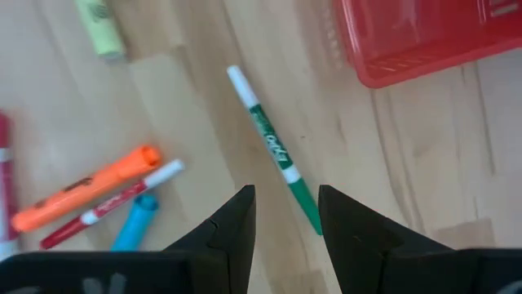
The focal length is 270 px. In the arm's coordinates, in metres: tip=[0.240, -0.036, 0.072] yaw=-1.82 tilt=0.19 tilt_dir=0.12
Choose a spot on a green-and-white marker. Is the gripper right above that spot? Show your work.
Green-and-white marker: pixel (298, 187)
Going straight down, the gripper lands at: (285, 155)
Error right in the picture ≈ 0.009 m
Error up in the picture ≈ -0.023 m
Picture right, in the arm's axes = (cos(yaw), sin(yaw)) = (cos(-1.82), sin(-1.82)) = (-0.247, -0.969)
Picture up, in the arm's axes = (-sin(yaw), cos(yaw)) = (0.969, -0.247)
Move = error right × picture right + error up × picture up = 0.009 × (-0.247, -0.969) + (-0.023) × (0.969, -0.247) = (-0.025, -0.003) m
Goal = tip + move = (0.240, -0.036) + (-0.025, -0.003) = (0.215, -0.039) m
Length of the move = √((-0.025)² + (-0.003)²) = 0.025 m
Lined up (within 0.02 m)? 0.025 ≥ 0.02, so no
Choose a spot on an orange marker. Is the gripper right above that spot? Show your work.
Orange marker: pixel (142, 160)
Going straight down, the gripper lands at: (285, 155)
Error right in the picture ≈ -0.100 m
Error up in the picture ≈ -0.004 m
Picture right, in the arm's axes = (cos(yaw), sin(yaw)) = (cos(-1.82), sin(-1.82)) = (-0.247, -0.969)
Picture up, in the arm's axes = (-sin(yaw), cos(yaw)) = (0.969, -0.247)
Move = error right × picture right + error up × picture up = -0.100 × (-0.247, -0.969) + (-0.004) × (0.969, -0.247) = (0.021, 0.098) m
Goal = tip + move = (0.240, -0.036) + (0.021, 0.098) = (0.261, 0.062) m
Length of the move = √(0.021² + 0.098²) = 0.100 m
Lined up (within 0.02 m)? 0.100 ≥ 0.02, so no
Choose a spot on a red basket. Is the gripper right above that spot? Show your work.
Red basket: pixel (410, 37)
Going straight down, the gripper lands at: (285, 155)
Error right in the picture ≈ 0.081 m
Error up in the picture ≈ 0.078 m
Picture right, in the arm's axes = (cos(yaw), sin(yaw)) = (cos(-1.82), sin(-1.82)) = (-0.247, -0.969)
Picture up, in the arm's axes = (-sin(yaw), cos(yaw)) = (0.969, -0.247)
Move = error right × picture right + error up × picture up = 0.081 × (-0.247, -0.969) + 0.078 × (0.969, -0.247) = (0.056, -0.098) m
Goal = tip + move = (0.240, -0.036) + (0.056, -0.098) = (0.296, -0.134) m
Length of the move = √(0.056² + (-0.098)²) = 0.113 m
Lined up (within 0.02 m)? 0.113 ≥ 0.02, so no
